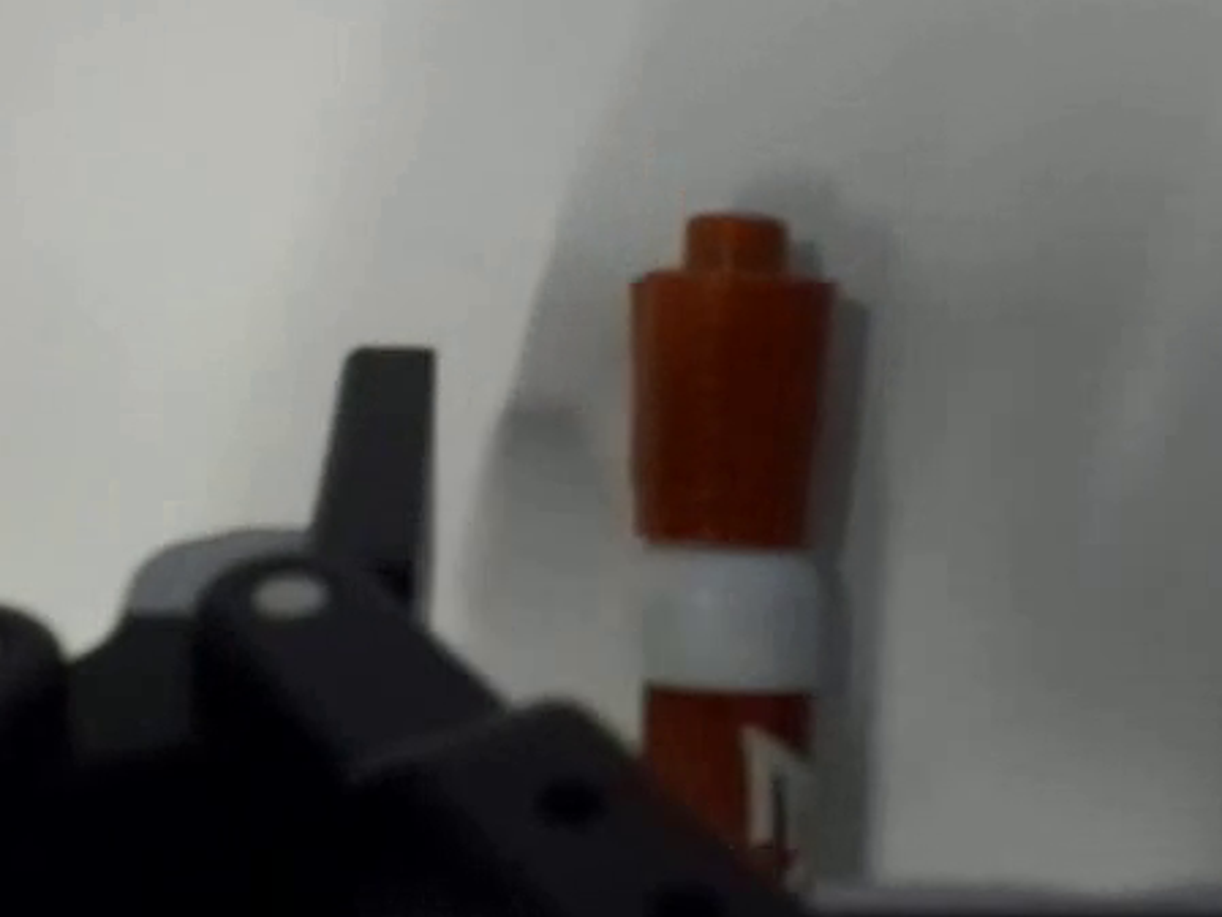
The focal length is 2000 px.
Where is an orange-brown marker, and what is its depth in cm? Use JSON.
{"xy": [728, 322], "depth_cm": 17.2}
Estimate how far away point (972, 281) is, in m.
0.182
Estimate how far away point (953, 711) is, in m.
0.179
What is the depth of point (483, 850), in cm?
9.0
